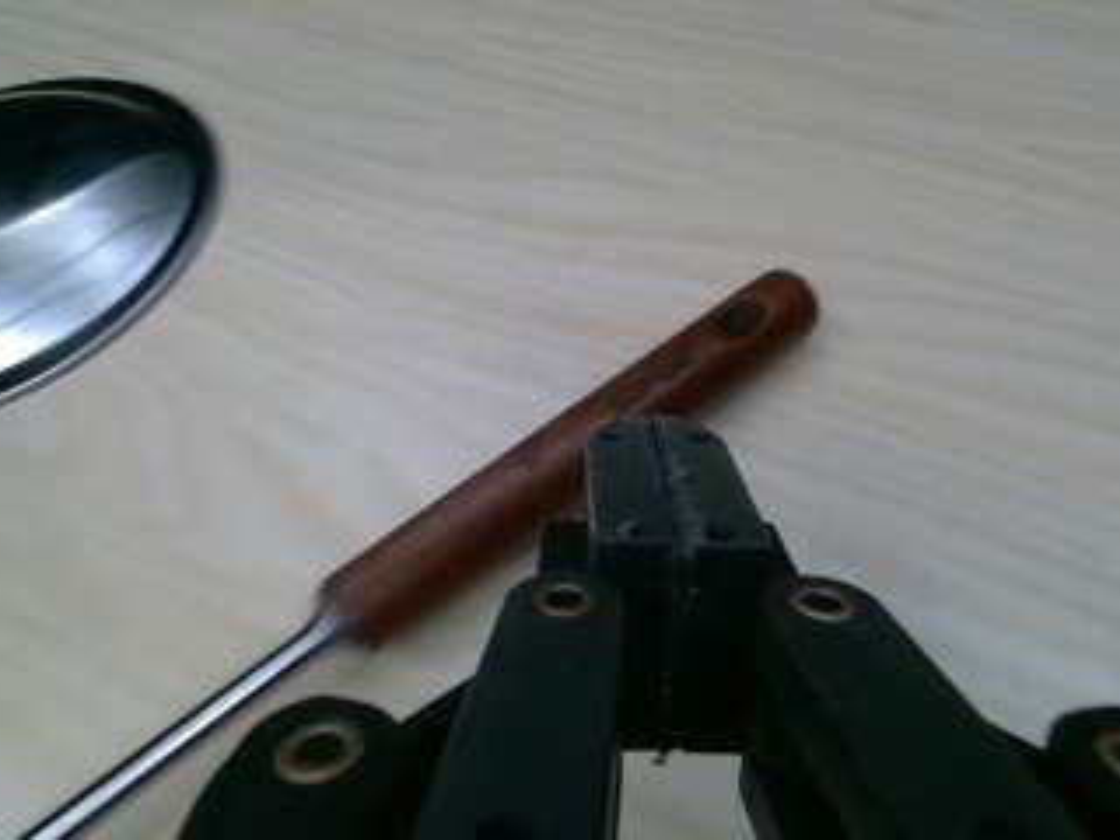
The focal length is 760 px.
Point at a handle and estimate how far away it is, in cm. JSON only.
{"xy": [477, 523], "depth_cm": 15.3}
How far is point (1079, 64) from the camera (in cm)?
23.2
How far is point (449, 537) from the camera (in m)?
0.15
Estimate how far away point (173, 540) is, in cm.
17.2
